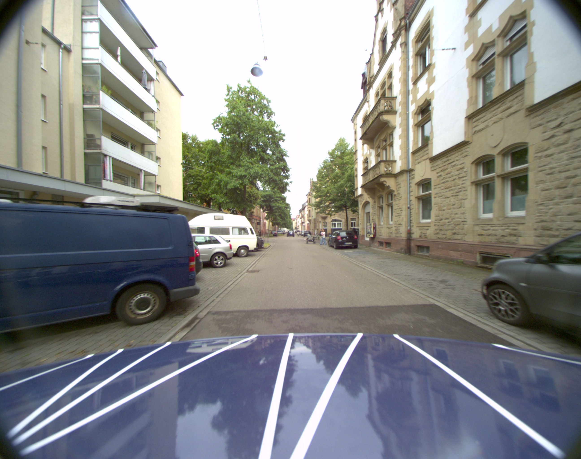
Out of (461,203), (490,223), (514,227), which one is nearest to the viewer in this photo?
(514,227)

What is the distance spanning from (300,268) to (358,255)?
4.63 meters

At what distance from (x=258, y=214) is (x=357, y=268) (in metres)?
47.4

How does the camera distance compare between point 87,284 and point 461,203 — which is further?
point 461,203

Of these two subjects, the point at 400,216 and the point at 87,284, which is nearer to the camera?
the point at 87,284

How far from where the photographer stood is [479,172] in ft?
23.3

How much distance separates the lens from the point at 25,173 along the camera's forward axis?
24.7ft

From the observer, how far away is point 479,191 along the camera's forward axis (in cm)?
713

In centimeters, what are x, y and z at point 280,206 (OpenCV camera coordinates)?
(-215, -507, 4071)

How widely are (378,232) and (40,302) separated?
49.7 ft

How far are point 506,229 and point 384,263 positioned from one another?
4.02m

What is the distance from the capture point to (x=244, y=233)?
12.0 metres

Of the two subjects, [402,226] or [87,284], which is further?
[402,226]

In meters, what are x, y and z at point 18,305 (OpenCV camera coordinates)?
(-3.39, 0.92, 2.53)

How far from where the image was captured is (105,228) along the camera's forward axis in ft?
10.3

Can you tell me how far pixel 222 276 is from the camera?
24.9 ft

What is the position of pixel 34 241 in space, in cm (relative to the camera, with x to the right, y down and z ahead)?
(-337, 12, 268)

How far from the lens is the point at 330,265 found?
9172mm

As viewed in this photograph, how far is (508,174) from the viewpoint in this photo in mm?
5959

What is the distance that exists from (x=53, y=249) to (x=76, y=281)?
0.51m

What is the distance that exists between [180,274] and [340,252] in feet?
36.7

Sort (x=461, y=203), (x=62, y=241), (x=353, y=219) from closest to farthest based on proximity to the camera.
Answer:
1. (x=62, y=241)
2. (x=461, y=203)
3. (x=353, y=219)

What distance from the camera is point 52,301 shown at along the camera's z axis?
267cm
